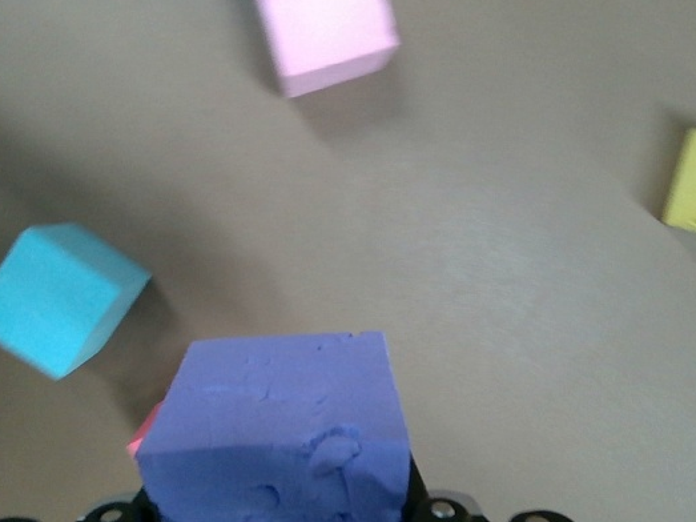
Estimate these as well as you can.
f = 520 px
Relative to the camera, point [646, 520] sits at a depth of 38.0cm.
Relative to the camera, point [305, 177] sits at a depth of 32.9cm.
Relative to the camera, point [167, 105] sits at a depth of 31.5cm.
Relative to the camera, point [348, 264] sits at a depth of 33.8cm.
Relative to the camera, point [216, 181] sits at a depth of 32.3cm.
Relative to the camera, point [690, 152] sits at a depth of 34.1cm.
